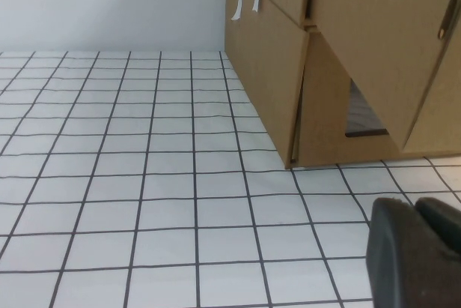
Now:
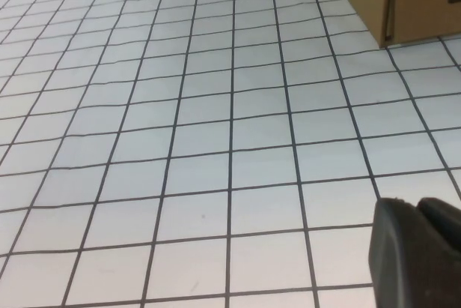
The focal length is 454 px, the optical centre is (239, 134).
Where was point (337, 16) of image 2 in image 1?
[250, 132]
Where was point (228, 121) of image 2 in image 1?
[132, 231]
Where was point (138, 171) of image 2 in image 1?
[25, 284]
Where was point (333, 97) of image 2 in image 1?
[240, 215]
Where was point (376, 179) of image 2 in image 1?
[274, 307]
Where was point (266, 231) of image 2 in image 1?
out of view
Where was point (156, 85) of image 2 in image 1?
[60, 184]
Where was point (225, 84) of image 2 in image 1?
[134, 190]
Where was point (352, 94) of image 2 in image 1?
[257, 213]
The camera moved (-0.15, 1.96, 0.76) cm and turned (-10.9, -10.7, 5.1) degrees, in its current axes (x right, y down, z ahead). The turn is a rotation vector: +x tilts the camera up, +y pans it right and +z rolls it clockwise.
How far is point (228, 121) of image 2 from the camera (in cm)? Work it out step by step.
Same point in image 1: (132, 231)
Lens distortion: small
Corrected for the turn = (132, 231) rotated by (10.9, 10.7, -5.1) degrees = (225, 147)
Parallax in y = 147 − 121 = 26 px
Pixels from centre = 147 − 134 = 13 px
Depth = (focal length × move down − pixels from centre × move ahead) / parallax = (454 × 1.96 − 13 × 0.76) / 26 = (889.84 − 9.88) / 26 = 879.96 / 26 = 33.8 cm
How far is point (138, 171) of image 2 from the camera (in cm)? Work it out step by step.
Same point in image 1: (25, 284)
Lens distortion: small
Corrected for the turn = (25, 284) rotated by (10.9, 10.7, -5.1) degrees = (137, 199)
Parallax in y = 199 − 171 = 28 px
Pixels from centre = 199 − 134 = 65 px
Depth = (focal length × move down − pixels from centre × move ahead) / parallax = (454 × 1.96 − 65 × 0.76) / 28 = (889.84 − 49.4) / 28 = 840.44 / 28 = 30.0 cm
